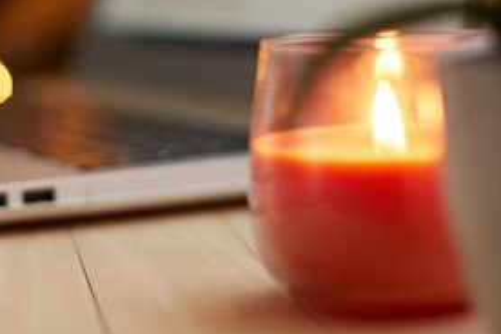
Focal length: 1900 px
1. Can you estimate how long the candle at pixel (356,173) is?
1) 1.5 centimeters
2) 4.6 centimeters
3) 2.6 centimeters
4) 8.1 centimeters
4)
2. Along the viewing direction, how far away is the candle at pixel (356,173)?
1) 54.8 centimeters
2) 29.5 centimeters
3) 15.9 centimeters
1)
